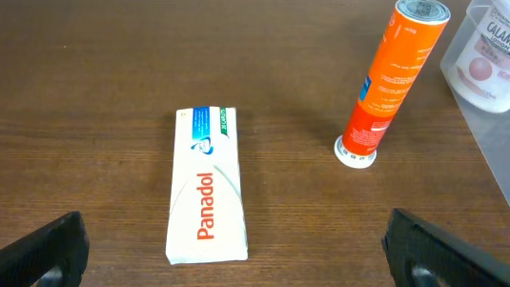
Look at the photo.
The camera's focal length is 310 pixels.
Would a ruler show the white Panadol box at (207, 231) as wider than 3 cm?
Yes
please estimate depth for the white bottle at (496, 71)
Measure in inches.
10 in
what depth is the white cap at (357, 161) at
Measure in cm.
26 cm
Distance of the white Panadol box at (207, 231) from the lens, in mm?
198 mm
